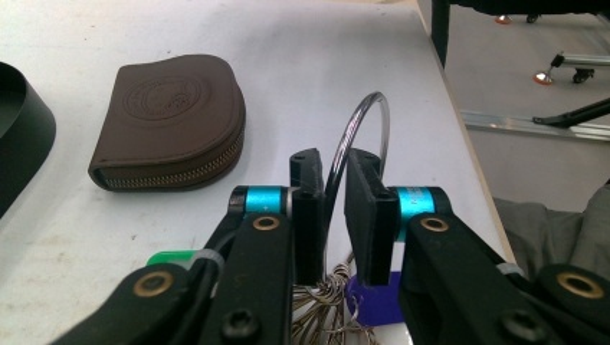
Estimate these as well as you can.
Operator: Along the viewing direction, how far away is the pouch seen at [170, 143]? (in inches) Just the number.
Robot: 6.8
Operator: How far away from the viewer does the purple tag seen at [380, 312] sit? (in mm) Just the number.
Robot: 133
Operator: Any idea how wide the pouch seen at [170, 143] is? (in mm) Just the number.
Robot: 83
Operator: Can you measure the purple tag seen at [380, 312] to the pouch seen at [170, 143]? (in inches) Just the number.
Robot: 5.4
